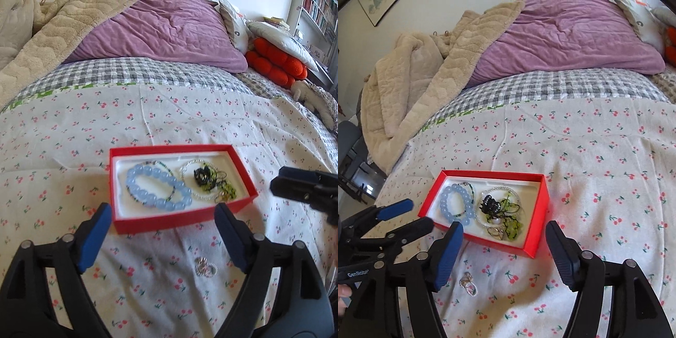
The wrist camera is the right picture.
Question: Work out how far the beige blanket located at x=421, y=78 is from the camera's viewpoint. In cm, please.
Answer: 66.1

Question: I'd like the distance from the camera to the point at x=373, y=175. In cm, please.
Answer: 209.0

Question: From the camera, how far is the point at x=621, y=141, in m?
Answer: 0.211

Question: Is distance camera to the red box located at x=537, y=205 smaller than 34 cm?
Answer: yes

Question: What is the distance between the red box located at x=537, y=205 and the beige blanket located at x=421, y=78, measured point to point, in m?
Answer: 0.868

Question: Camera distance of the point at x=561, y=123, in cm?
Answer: 29.9

